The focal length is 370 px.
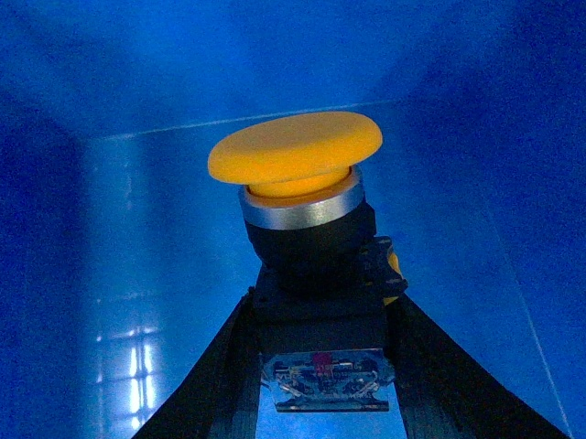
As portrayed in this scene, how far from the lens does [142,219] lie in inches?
10.17

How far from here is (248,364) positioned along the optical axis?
7.5 centimetres

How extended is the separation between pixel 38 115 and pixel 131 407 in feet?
0.659

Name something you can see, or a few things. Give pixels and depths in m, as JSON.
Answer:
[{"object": "yellow button", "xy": [295, 155], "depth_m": 0.072}, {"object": "box", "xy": [137, 238], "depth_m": 0.254}]

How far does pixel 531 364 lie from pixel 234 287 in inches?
7.58

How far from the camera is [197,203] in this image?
0.261 m

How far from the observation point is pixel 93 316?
23.6 cm

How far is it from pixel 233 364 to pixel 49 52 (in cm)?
22.0

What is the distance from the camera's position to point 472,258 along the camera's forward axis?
24.8 cm

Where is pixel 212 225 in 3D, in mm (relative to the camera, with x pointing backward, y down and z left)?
(-255, 1, 56)

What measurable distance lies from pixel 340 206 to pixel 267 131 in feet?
0.083

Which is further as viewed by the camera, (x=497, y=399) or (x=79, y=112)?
(x=79, y=112)

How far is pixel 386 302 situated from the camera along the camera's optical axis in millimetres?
87

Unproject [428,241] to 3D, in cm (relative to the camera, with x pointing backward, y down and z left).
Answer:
(-25.3, 1.2, -9.4)

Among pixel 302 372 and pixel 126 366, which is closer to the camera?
pixel 302 372

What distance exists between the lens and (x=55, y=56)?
0.682 ft

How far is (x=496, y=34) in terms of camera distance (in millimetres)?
221

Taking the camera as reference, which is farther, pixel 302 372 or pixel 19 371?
pixel 19 371
